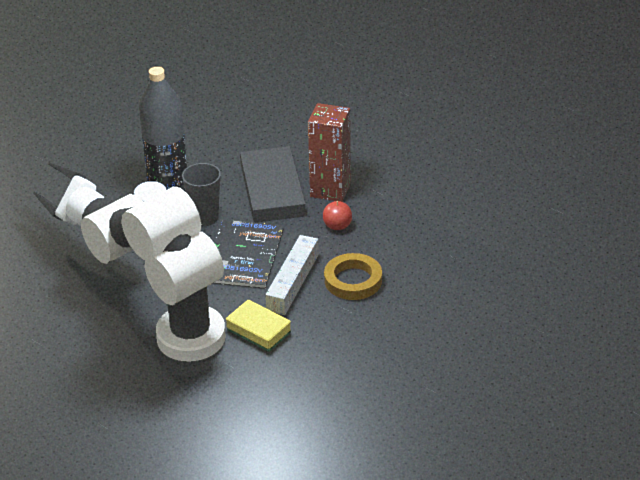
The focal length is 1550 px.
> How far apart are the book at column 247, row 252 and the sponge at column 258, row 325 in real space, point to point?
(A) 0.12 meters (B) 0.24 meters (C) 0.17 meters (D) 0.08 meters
B
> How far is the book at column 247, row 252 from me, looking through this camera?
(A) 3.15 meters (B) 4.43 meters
A
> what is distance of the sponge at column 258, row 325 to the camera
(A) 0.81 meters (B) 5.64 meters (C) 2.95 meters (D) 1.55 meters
C
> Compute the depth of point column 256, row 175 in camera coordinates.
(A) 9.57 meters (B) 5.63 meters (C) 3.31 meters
C
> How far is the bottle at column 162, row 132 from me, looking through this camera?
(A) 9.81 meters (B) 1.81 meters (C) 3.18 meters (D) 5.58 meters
C
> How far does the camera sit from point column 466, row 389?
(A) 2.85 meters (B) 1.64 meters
A
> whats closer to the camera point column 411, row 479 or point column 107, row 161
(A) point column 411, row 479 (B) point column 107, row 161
A
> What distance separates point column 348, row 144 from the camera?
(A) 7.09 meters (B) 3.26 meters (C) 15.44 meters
B
